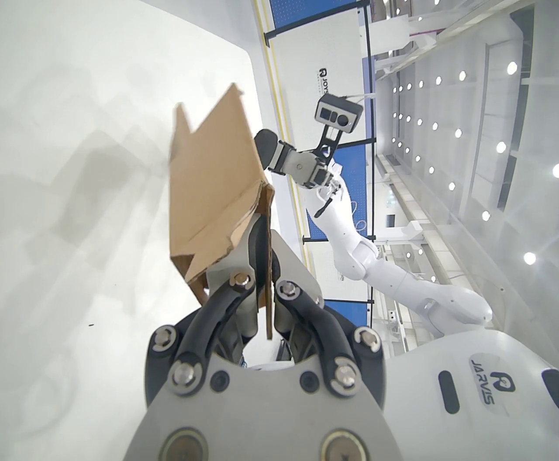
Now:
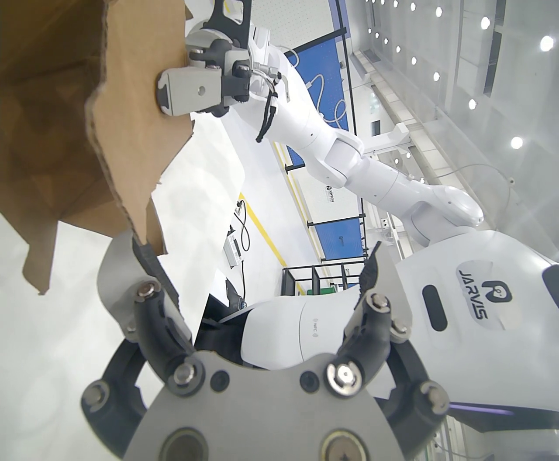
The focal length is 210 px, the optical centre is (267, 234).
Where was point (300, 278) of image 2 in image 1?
hidden
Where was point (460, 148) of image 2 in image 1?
[472, 254]
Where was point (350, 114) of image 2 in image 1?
[369, 205]
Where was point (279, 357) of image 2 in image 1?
hidden
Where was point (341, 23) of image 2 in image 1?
[373, 134]
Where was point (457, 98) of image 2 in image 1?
[470, 208]
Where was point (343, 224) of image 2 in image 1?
[351, 306]
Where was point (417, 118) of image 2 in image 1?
[431, 219]
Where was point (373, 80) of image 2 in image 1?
[392, 180]
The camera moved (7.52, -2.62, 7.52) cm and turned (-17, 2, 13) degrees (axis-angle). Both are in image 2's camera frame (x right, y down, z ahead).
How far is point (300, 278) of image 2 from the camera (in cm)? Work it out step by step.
In image 1: hidden, so can't triangulate
Estimated depth: about 289.0 cm
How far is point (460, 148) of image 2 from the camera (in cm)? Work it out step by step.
In image 1: (472, 254)
Lens distortion: too large to triangulate
Estimated depth: about 375.5 cm
